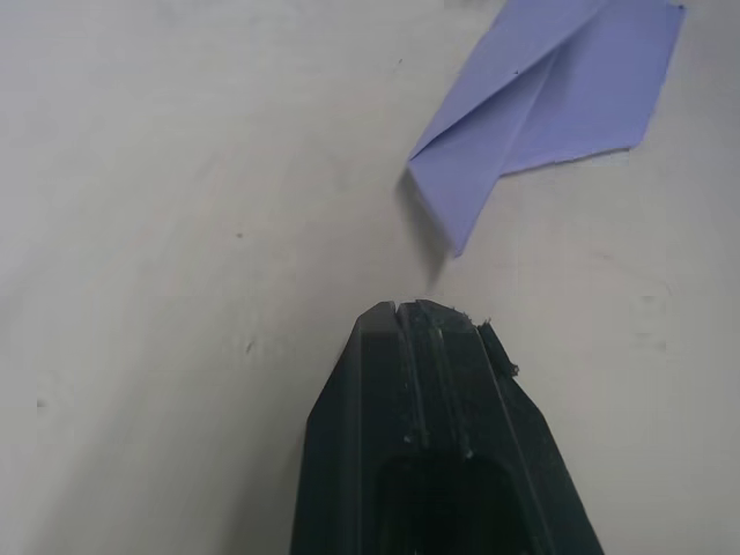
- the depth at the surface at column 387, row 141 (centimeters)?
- 12.6 centimeters
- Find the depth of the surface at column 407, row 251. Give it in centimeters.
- 10.9 centimeters
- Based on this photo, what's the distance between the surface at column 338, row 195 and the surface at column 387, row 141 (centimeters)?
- 2.2 centimeters
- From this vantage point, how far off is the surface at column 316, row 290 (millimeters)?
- 106 millimeters
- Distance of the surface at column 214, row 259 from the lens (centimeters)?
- 11.1 centimeters
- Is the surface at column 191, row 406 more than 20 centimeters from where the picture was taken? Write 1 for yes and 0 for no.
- 0
